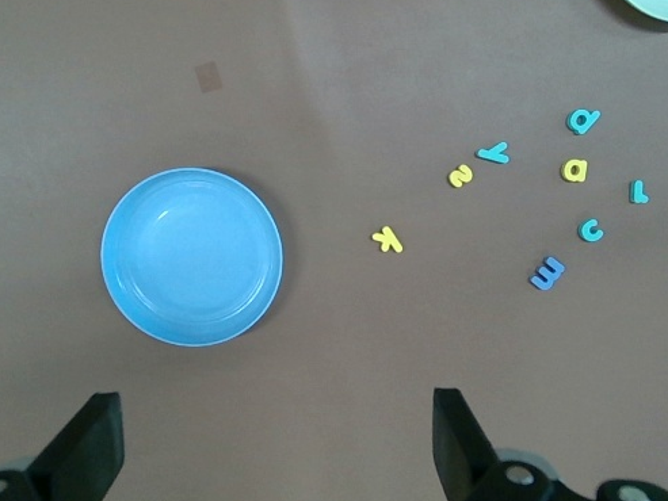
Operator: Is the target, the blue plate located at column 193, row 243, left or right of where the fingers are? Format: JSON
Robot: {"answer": "left"}
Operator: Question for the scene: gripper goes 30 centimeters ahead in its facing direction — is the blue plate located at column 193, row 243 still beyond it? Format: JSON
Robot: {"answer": true}
